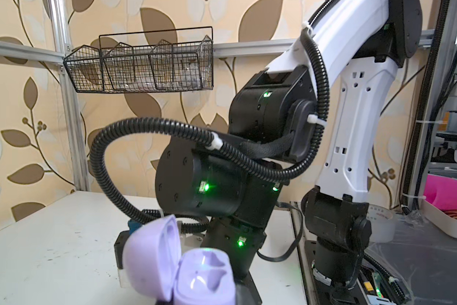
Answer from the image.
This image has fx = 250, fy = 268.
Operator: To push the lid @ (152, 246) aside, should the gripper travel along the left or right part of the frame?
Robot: left
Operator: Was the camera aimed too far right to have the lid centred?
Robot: yes
